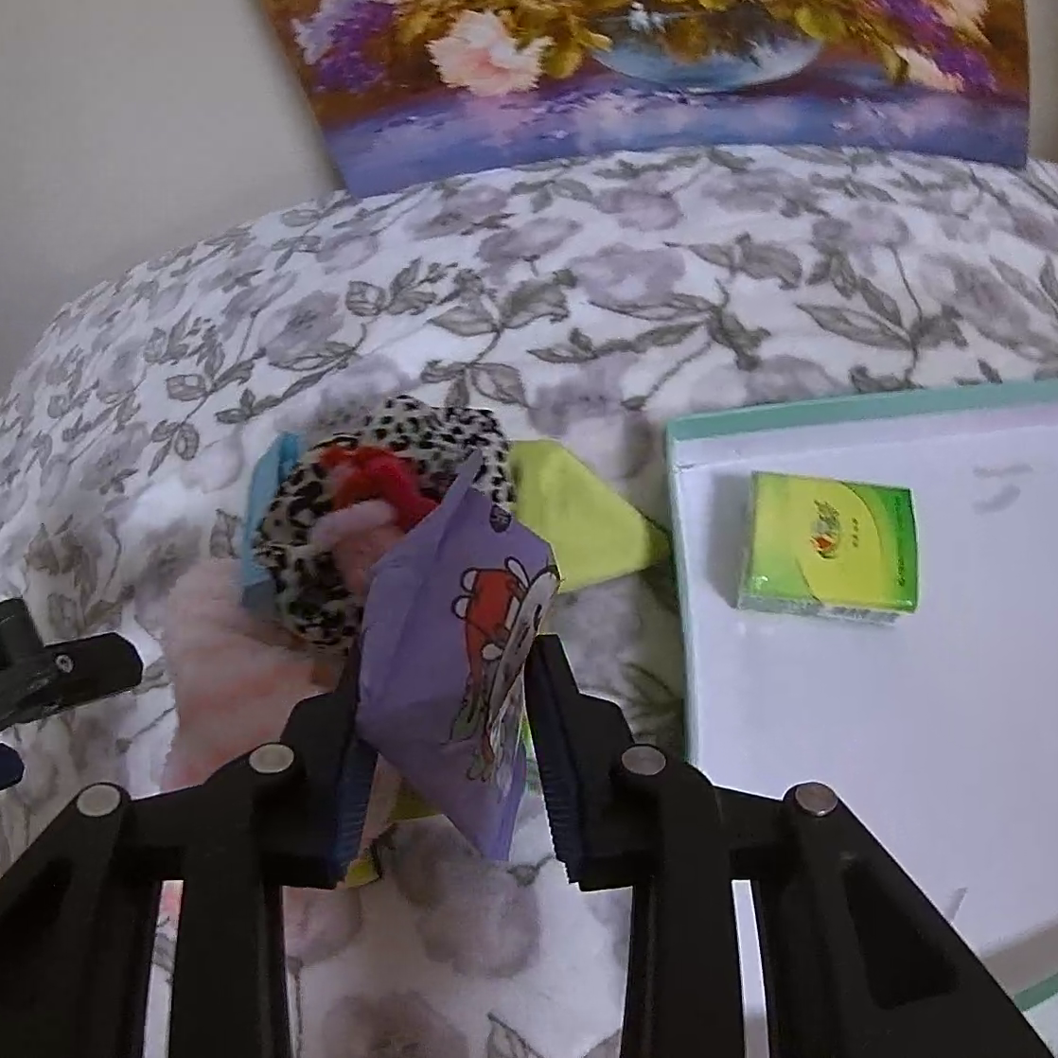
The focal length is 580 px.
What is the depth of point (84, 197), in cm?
53.0
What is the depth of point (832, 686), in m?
0.16
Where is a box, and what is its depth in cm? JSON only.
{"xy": [830, 549], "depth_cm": 15.8}
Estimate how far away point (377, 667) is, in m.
0.09
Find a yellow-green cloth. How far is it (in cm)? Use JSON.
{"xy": [599, 537], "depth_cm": 19.7}
